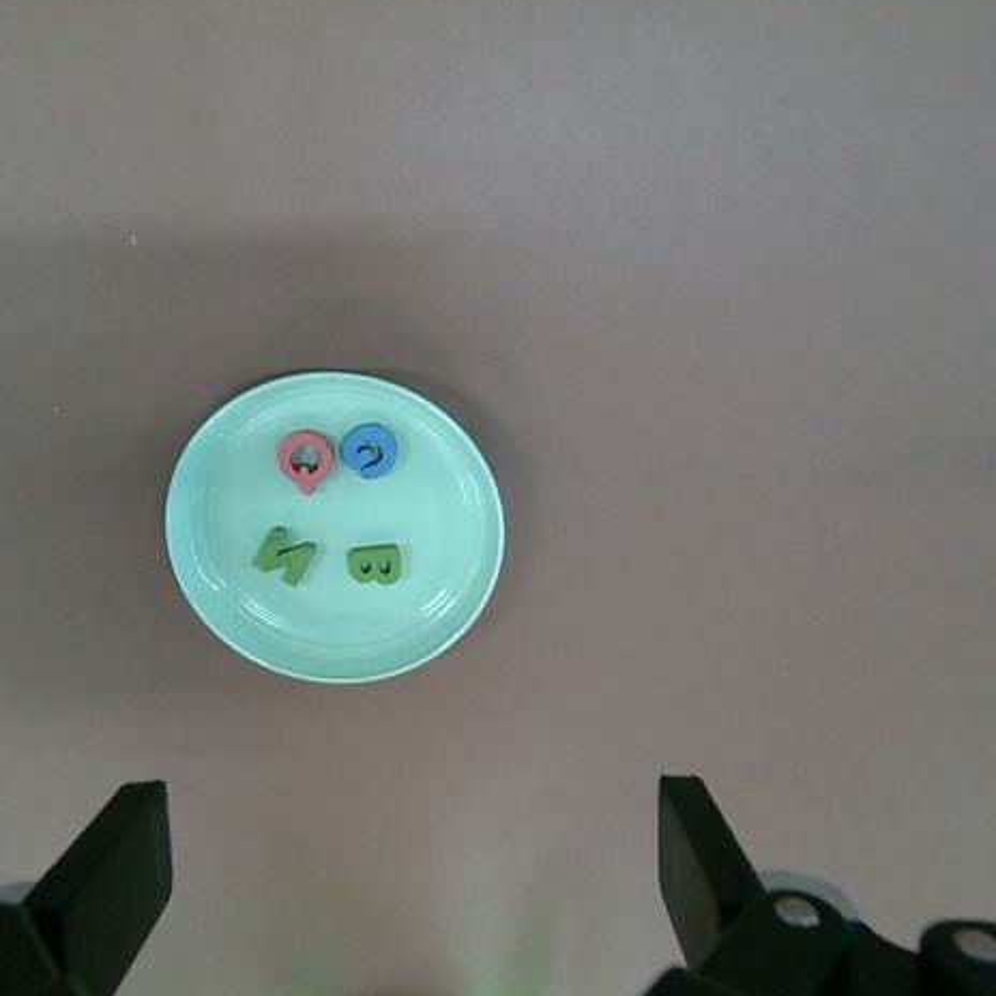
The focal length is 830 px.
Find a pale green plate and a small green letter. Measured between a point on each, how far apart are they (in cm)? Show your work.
Pale green plate: pixel (331, 627), depth ≈ 52.8 cm
Small green letter: pixel (381, 561), depth ≈ 51.5 cm
Difference across the image ≈ 5.4 cm
Depth difference = 52.8 − 51.5 = 1.3 cm
Distance = √(difference across the image² + depth difference²) = √(5.4² + 1.3²) = 5.6 cm
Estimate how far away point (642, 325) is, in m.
0.476
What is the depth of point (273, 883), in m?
0.605
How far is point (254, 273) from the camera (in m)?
0.461
